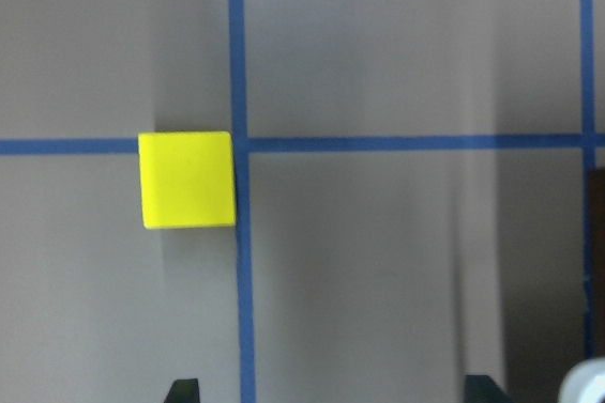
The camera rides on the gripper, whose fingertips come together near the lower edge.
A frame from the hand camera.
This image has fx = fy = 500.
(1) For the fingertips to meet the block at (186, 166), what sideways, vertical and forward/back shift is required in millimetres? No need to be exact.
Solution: left by 70; up by 72; forward by 119
